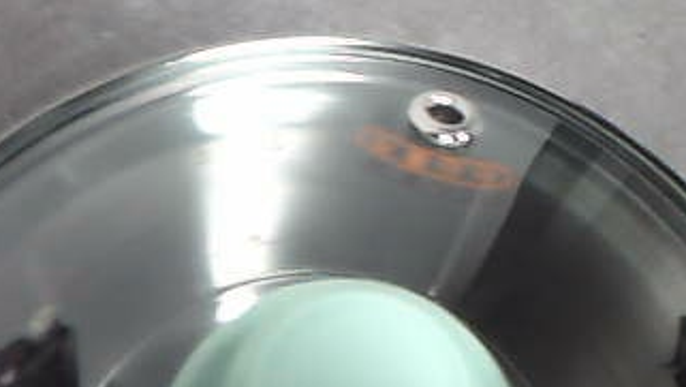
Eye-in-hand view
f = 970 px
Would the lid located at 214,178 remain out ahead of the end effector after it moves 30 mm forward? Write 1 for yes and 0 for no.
1

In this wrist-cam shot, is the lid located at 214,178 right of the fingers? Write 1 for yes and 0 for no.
0

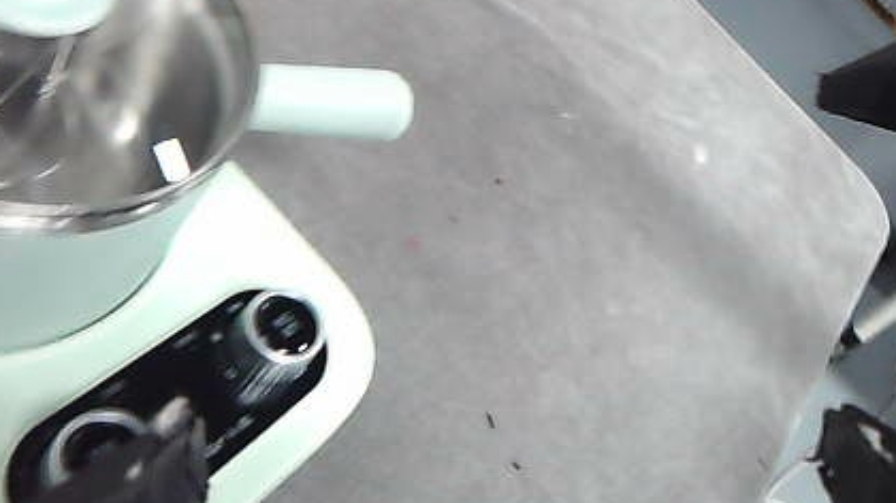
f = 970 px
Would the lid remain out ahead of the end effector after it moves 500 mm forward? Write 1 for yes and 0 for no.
0

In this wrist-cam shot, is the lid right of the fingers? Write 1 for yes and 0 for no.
0

